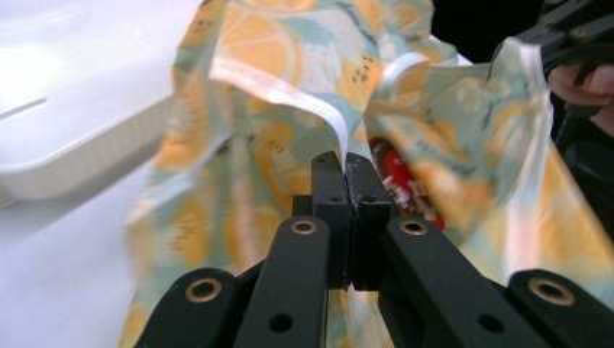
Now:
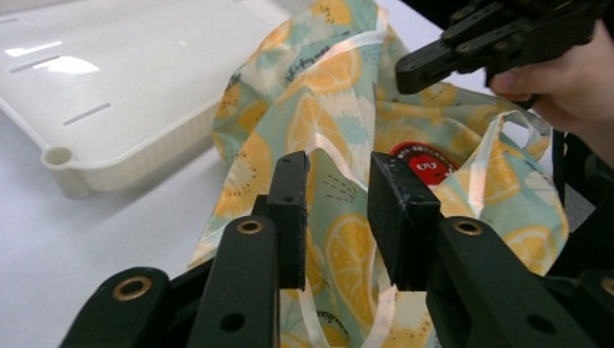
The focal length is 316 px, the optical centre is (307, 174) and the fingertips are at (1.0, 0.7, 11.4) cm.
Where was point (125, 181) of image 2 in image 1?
[59, 187]
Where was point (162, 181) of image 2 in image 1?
[107, 187]
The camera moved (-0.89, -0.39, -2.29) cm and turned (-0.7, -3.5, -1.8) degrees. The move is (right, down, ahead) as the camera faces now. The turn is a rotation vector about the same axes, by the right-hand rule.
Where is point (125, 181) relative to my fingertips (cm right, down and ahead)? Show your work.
Same point in image 1: (59, 187)
Lens distortion: small
Without the rotation = (59, 187) rotated by (0.7, 3.5, 1.8) degrees = (89, 175)
Shift in x = 89 − 125 = -36 px
Pixels from centre = 89 − 307 = -218 px
Depth = (focal length × move right − pixels from centre × move ahead) ÷ shift = (316 × (-0.89) − (-218) × (-2.29)) ÷ (-36) = (-281.24 − 499.22) ÷ (-36) = -780.46 ÷ (-36) = 21.7 cm
Right of the camera = (x − centre x) × depth ÷ focal length = (125 − 307) × 21.7 ÷ 316 = -12.5 cm
Down from the camera = (y − centre y) × depth ÷ focal length = (181 − 174) × 21.7 ÷ 316 = 0.5 cm
Offset = (right, down, depth) − fingertips = (-12.5, 0.5, 21.7) − (1.0, 0.7, 11.4) = (-13.5, -0.2, 10.3) cm
Between the fingers? no
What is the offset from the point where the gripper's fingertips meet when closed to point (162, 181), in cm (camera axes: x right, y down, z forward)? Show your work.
Same point in image 1: (107, 187)
Lens distortion: small
Without the rotation = (107, 187) rotated by (0.7, 3.5, 1.8) degrees = (133, 177)
Shift in x = 133 − 162 = -29 px
Pixels from centre = 133 − 307 = -174 px
Depth = (focal length × move right − pixels from centre × move ahead) ÷ shift = (316 × (-0.89) − (-174) × (-2.29)) ÷ (-29) = (-281.24 − 398.46) ÷ (-29) = -679.7 ÷ (-29) = 23.4 cm
Right of the camera = (x − centre x) × depth ÷ focal length = (162 − 307) × 23.4 ÷ 316 = -10.7 cm
Down from the camera = (y − centre y) × depth ÷ focal length = (181 − 174) × 23.4 ÷ 316 = 0.5 cm
Offset = (right, down, depth) − fingertips = (-10.7, 0.5, 23.4) − (1.0, 0.7, 11.4) = (-11.7, -0.2, 12.0) cm
Between the fingers? no
